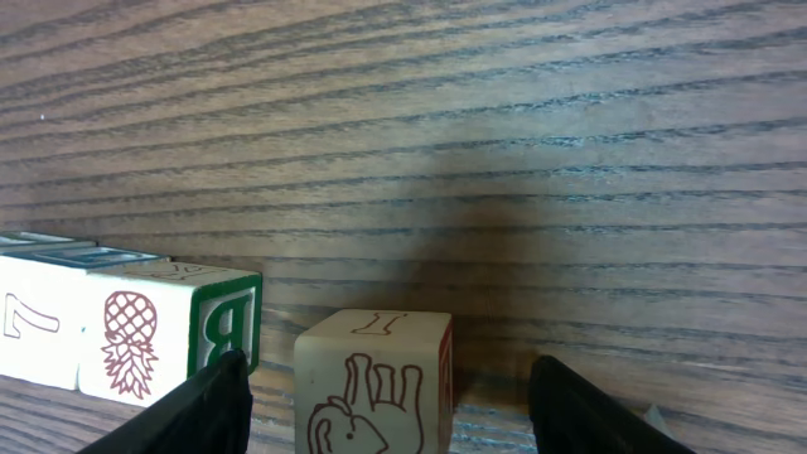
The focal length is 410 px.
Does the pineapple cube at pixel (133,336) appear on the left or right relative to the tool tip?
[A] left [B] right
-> A
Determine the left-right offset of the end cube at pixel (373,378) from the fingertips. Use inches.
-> 0.2 in to the left
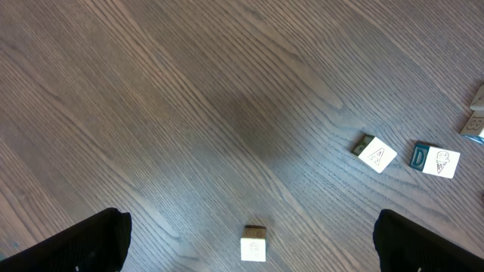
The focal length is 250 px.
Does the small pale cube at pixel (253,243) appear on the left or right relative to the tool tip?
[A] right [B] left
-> A
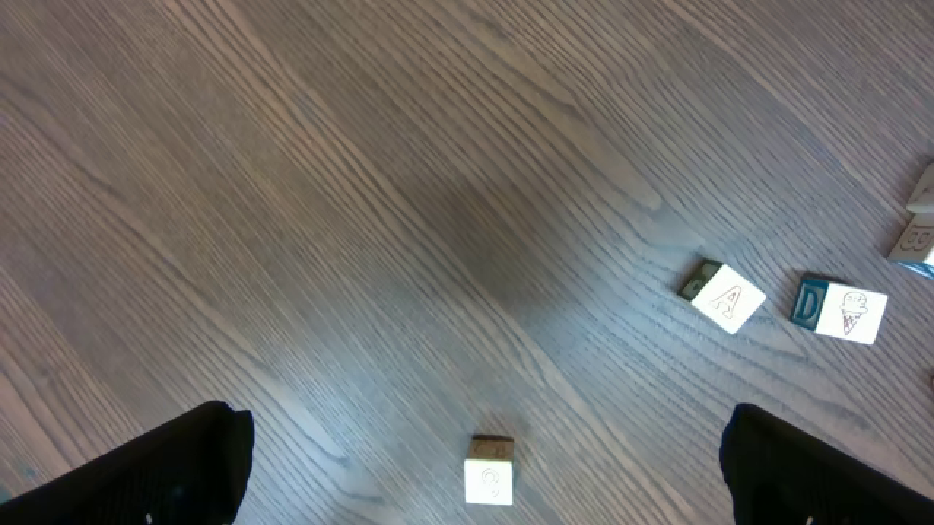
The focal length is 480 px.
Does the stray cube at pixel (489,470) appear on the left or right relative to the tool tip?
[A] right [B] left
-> A
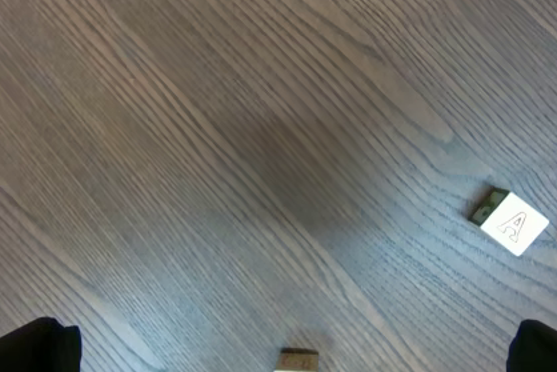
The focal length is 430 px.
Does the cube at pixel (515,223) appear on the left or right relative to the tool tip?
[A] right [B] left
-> A
